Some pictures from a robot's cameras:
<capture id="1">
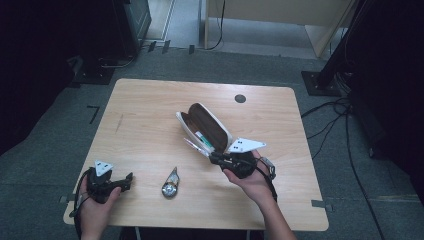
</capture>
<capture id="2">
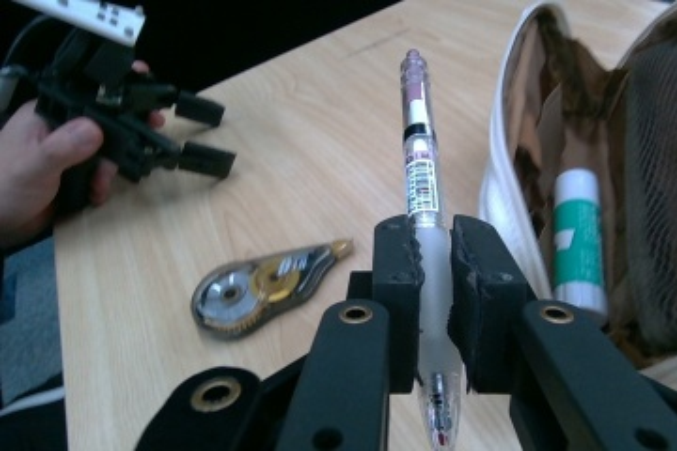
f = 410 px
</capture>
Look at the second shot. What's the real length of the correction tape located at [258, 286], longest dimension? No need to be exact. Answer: about 10 centimetres
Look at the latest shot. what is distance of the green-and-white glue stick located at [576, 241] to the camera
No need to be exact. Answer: about 21 centimetres
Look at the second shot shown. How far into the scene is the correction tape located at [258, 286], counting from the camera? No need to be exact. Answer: about 24 centimetres
